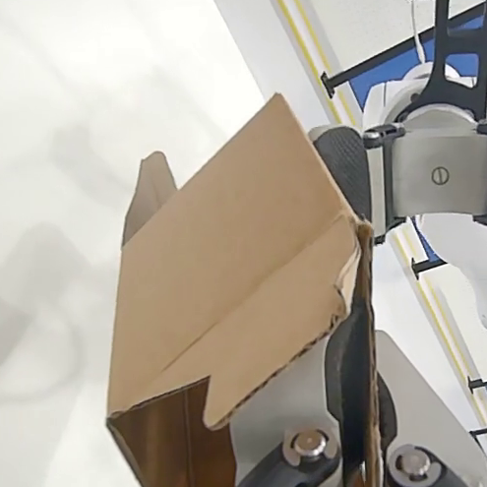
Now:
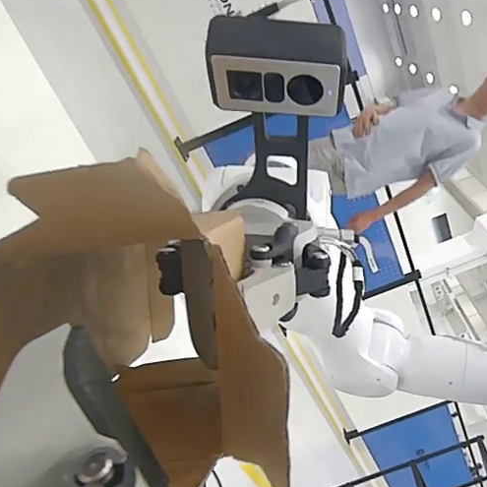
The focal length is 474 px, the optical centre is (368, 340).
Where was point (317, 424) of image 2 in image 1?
[441, 367]
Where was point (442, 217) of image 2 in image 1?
out of view
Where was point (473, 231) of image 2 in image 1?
out of view
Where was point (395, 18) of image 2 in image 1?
out of view
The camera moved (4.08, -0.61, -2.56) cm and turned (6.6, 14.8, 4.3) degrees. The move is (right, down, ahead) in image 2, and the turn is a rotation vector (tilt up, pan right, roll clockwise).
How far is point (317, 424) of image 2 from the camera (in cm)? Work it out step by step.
Match in image 1: (441, 367)
Lens distortion: small
Without the rotation = (441, 367) rotated by (-6.6, -14.8, -4.3) degrees = (322, 421)
Shift in x = 322 − 317 = 5 px, too small to triangulate
Depth by eye ≈ 357.5 cm
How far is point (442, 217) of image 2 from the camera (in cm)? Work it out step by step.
Match in image 1: out of view, so can't triangulate
Depth by eye ≈ 649.0 cm
